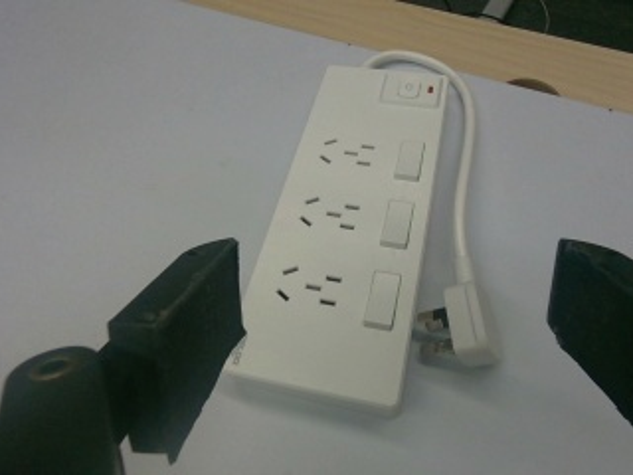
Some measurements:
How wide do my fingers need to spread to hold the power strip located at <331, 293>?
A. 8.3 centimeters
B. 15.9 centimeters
A. 8.3 centimeters
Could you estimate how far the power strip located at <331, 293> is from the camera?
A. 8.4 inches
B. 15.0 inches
A. 8.4 inches
